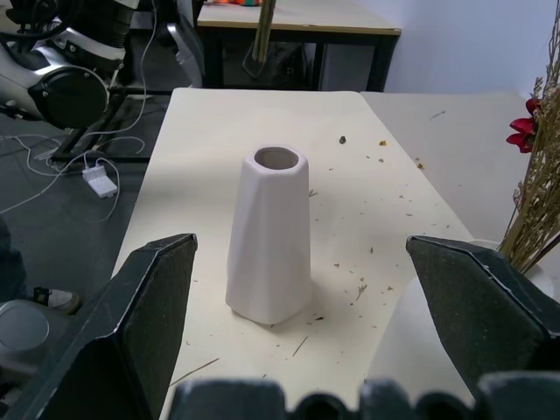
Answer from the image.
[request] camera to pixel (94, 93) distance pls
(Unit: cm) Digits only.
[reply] 34.1
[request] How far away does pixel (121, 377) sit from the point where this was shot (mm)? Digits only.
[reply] 59
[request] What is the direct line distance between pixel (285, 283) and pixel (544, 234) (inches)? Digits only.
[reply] 6.5
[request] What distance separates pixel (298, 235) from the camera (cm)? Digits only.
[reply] 25.5
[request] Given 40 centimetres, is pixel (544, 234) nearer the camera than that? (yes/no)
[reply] yes
